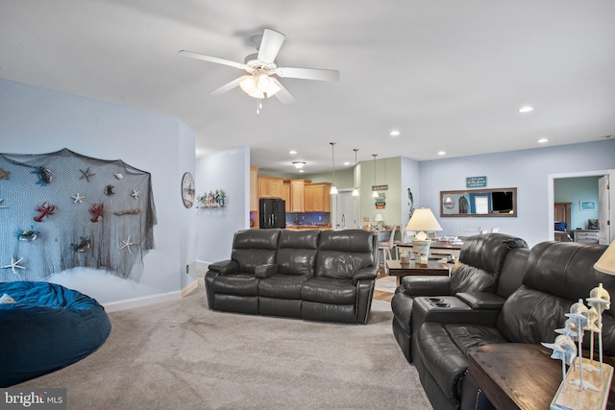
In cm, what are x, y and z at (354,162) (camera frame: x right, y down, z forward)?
(128, -116, 896)

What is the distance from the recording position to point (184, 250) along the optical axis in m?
5.14

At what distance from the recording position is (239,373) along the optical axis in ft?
8.18

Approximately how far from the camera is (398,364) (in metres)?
2.63

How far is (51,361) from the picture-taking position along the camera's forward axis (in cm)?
258

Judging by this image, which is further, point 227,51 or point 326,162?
point 326,162

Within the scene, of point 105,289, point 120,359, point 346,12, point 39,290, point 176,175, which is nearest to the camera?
point 346,12

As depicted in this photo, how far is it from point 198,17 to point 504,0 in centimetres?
214

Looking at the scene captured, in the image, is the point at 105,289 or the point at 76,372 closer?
the point at 76,372

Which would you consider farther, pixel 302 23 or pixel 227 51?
pixel 227 51

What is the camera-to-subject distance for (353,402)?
210 centimetres

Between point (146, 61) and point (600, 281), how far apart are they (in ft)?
12.3

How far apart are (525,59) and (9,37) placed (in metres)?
4.49

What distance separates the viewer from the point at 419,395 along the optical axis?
2.18 m

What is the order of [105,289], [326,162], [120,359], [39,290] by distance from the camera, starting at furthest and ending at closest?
1. [326,162]
2. [105,289]
3. [39,290]
4. [120,359]

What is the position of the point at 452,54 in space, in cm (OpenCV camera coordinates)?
(131, -136, 295)

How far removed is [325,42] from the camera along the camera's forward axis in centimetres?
273

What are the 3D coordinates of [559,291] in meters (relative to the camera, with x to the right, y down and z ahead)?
(1.47, 0.50, 1.90)

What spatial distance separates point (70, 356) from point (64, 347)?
0.09m

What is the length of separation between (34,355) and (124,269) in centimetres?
185

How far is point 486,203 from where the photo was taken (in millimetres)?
7711

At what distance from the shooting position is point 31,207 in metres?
3.60

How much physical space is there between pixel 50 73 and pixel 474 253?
15.0ft
